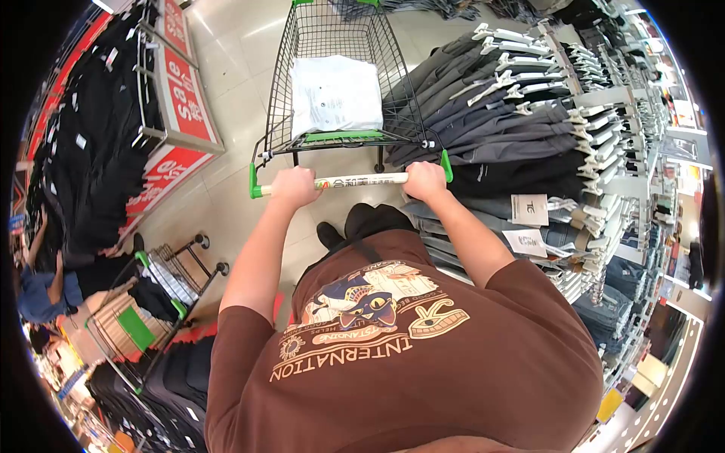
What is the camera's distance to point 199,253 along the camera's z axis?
1223 millimetres

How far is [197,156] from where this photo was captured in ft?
3.09

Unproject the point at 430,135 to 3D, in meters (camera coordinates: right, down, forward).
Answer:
(0.221, -0.317, 0.707)

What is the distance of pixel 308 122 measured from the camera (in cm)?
84.7

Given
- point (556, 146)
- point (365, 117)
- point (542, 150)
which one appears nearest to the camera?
point (556, 146)

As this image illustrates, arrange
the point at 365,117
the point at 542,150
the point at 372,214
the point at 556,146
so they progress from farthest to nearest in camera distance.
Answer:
the point at 365,117, the point at 372,214, the point at 542,150, the point at 556,146

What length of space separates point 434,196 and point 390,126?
0.62 m

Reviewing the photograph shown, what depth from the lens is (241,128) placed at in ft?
4.25

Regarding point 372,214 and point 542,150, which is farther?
point 372,214

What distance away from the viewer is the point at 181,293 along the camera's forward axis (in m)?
0.79

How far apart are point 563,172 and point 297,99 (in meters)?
0.94

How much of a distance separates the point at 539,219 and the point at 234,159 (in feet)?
5.33

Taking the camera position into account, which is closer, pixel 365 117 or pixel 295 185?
pixel 295 185

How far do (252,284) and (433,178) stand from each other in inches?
17.66

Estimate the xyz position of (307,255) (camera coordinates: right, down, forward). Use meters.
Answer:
(-0.345, 0.153, 1.370)

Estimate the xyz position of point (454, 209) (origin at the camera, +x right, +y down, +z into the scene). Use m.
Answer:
(0.196, -0.047, 0.481)

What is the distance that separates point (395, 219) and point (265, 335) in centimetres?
49.5

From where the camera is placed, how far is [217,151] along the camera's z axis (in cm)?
105.8

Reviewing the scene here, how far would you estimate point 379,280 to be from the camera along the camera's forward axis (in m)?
0.37

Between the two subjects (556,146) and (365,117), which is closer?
(556,146)

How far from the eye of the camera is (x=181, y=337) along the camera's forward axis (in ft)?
3.08

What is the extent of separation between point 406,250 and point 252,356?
1.448ft

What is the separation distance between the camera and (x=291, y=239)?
1.36 meters
